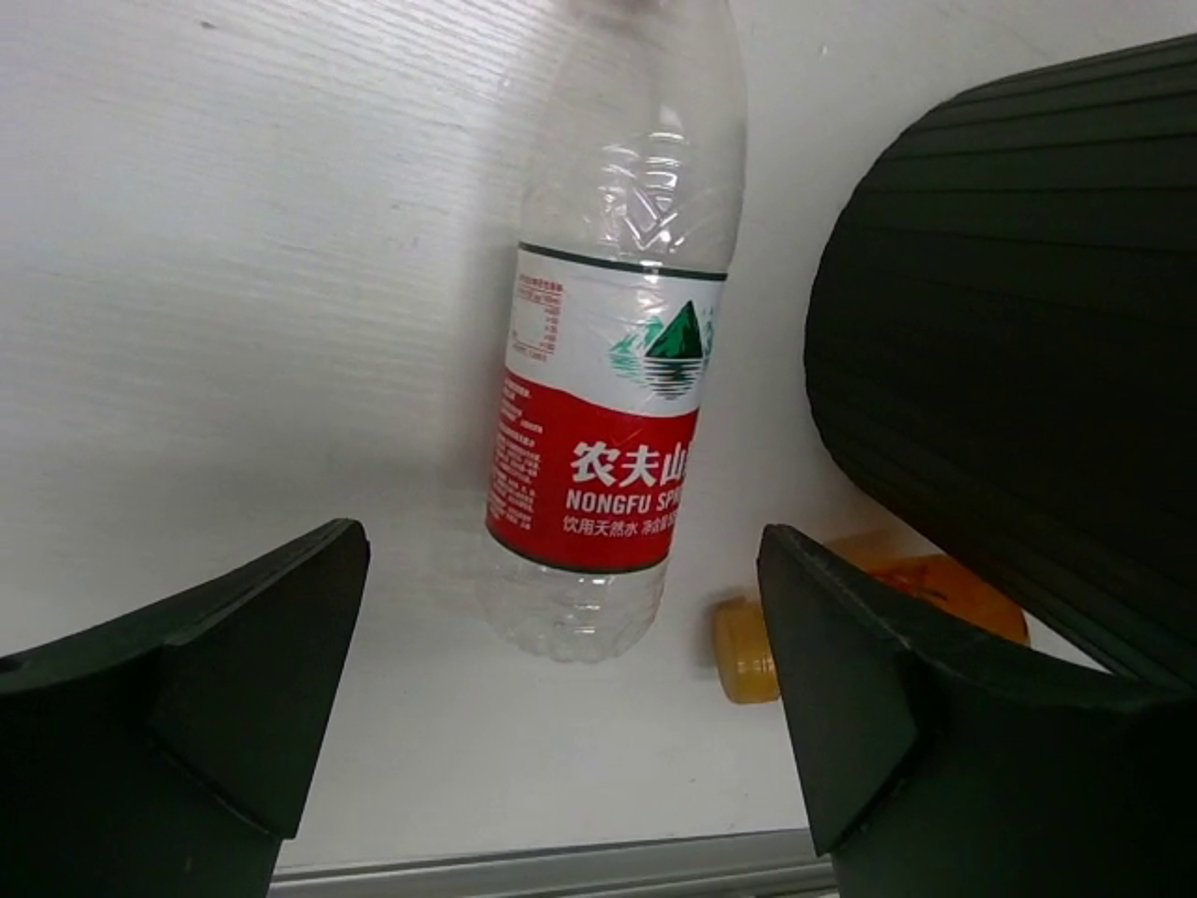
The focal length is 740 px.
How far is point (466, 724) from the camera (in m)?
0.300
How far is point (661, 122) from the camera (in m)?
0.226
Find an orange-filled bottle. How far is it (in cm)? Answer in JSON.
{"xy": [941, 580], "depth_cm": 30.4}
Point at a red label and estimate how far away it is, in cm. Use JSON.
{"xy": [588, 476], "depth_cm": 20.9}
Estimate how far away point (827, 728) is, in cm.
10.7
